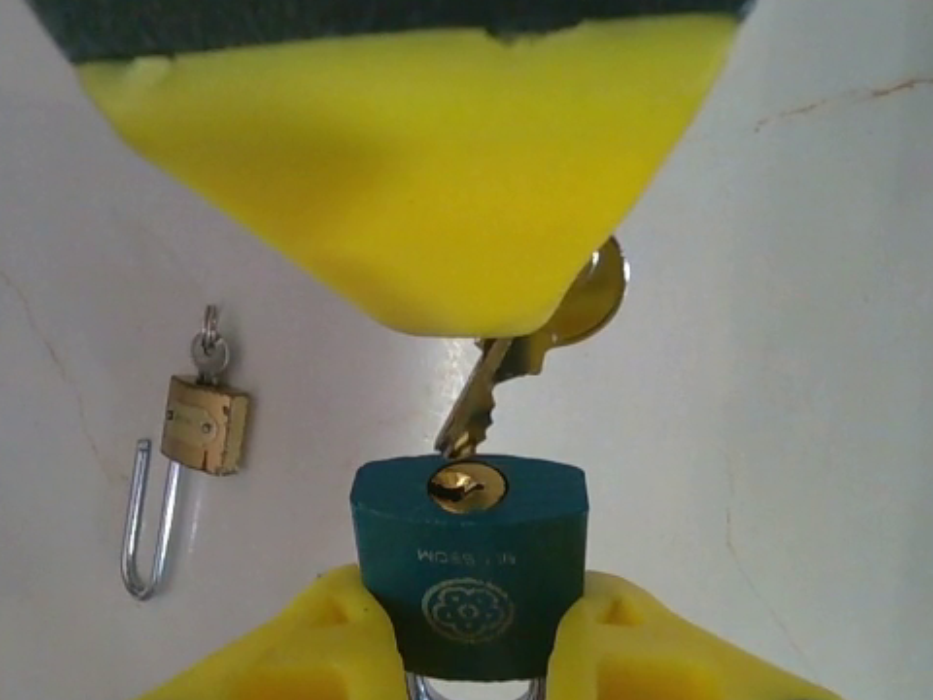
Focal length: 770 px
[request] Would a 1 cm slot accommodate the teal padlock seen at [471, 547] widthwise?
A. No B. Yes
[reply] A. No
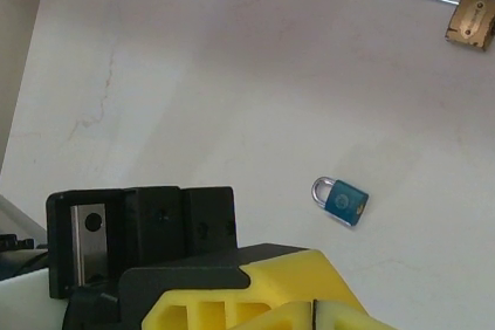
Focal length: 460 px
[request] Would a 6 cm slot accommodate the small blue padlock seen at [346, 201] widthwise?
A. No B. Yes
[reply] B. Yes
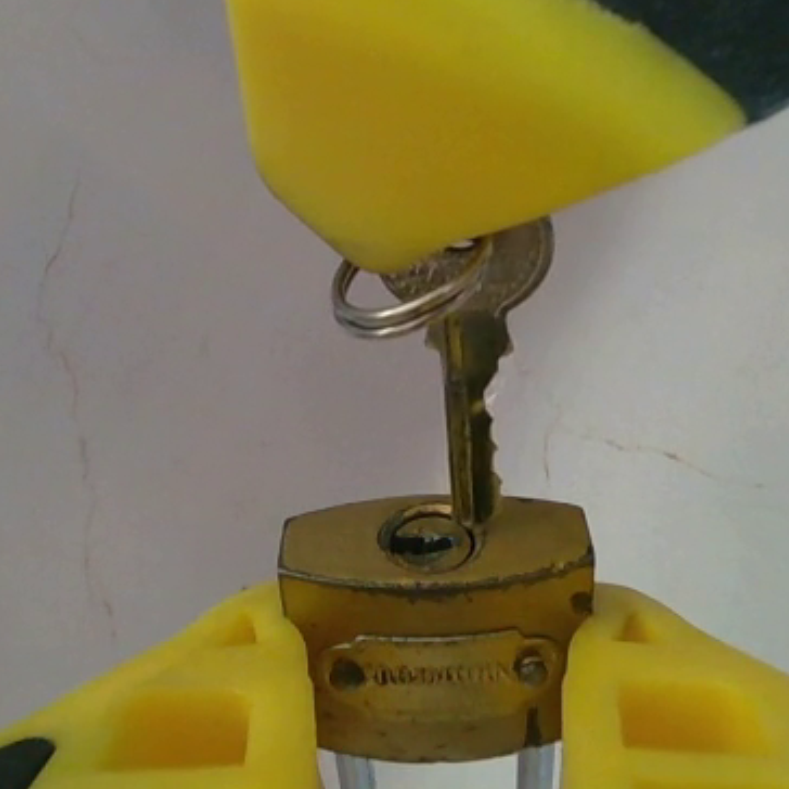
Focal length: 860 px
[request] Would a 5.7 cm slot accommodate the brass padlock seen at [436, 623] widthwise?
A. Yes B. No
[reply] A. Yes
